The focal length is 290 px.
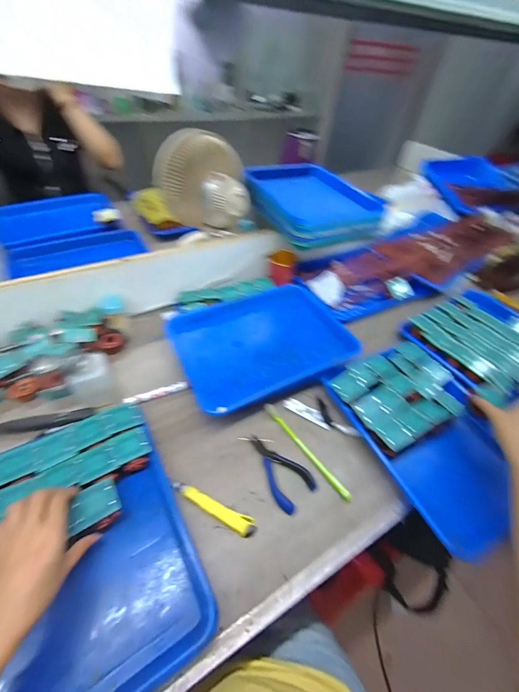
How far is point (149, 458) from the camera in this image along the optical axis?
1.413 ft

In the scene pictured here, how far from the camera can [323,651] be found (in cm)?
42.5

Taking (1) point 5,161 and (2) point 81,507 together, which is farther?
(1) point 5,161

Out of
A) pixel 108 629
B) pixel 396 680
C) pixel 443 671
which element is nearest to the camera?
pixel 108 629

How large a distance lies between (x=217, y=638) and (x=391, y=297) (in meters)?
0.747

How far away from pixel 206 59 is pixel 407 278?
186.4 cm

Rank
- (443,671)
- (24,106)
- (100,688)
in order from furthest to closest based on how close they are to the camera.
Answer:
1. (24,106)
2. (443,671)
3. (100,688)

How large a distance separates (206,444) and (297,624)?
30.0 cm

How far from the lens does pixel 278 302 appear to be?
674mm

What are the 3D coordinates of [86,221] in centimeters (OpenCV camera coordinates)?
(-55.4, -39.9, 94.1)

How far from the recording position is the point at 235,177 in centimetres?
76.8

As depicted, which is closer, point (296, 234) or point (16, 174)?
point (296, 234)

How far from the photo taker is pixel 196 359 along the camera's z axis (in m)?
0.557

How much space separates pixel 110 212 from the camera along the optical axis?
91.0 centimetres

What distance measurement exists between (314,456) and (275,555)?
0.147 meters

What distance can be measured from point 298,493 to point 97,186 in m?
1.610

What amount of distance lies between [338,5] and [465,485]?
1.038 meters

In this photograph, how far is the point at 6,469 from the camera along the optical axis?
39.0 cm

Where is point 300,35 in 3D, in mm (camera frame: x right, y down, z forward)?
(257, -1950, 1844)

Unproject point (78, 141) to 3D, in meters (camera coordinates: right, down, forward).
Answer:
(-0.629, -0.711, 1.022)

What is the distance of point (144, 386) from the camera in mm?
581

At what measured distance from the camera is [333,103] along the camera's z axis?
85.15 inches

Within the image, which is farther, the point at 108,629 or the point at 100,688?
the point at 108,629
